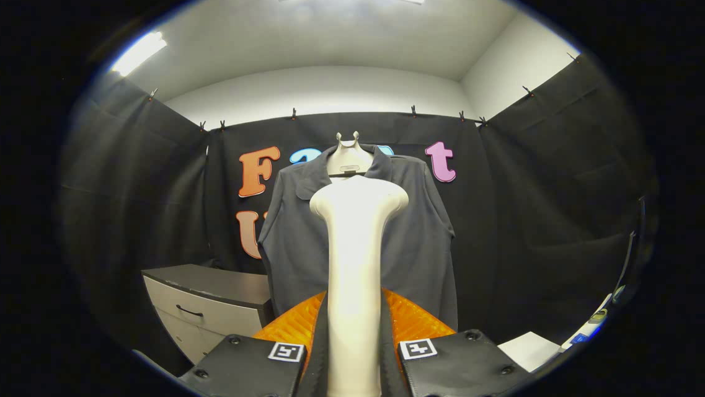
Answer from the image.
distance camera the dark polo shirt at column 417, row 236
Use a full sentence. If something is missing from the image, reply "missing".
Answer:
The camera depth at the dark polo shirt at column 417, row 236 is 443 mm.
